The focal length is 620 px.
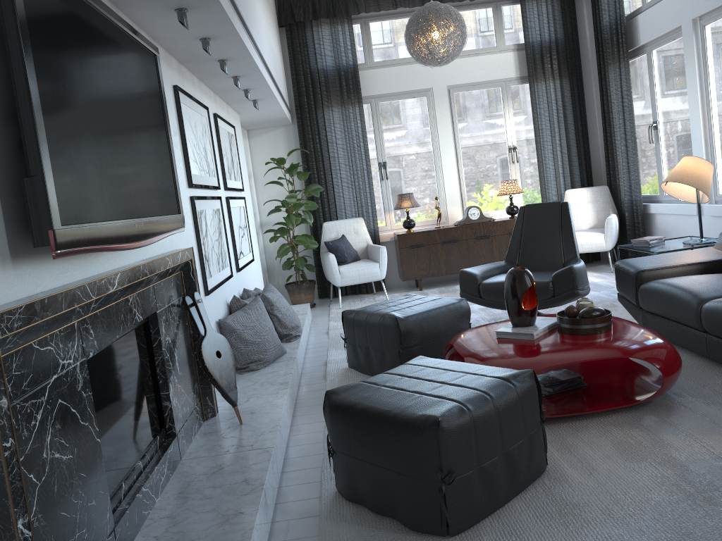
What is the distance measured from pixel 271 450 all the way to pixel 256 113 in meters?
3.78

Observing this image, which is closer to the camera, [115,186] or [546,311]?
[115,186]

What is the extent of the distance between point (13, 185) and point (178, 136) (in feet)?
5.66

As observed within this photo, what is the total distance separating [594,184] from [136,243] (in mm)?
5925

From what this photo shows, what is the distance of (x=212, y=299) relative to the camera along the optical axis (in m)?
3.41

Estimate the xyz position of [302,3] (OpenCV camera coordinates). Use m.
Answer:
(-0.60, -2.49, 6.40)

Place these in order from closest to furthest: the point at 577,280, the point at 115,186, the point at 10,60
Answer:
the point at 10,60, the point at 115,186, the point at 577,280

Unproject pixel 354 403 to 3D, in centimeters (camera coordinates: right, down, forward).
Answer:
(-2, 53, 210)

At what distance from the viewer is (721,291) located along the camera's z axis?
3087mm

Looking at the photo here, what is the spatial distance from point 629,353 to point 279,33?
5201 mm

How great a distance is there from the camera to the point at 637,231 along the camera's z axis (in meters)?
6.09

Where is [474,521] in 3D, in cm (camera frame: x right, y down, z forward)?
(35, 84, 190)

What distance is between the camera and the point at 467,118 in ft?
22.1

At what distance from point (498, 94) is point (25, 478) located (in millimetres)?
6245

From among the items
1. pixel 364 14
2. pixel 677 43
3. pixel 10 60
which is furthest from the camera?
pixel 364 14

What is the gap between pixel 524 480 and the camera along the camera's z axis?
2072 mm

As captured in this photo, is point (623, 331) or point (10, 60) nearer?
point (10, 60)

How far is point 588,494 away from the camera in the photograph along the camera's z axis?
200 centimetres

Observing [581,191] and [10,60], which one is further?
[581,191]

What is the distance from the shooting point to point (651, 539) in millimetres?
1728

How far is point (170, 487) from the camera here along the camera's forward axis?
2.12 meters

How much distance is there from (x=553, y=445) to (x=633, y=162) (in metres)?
4.37

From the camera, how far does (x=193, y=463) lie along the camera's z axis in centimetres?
230
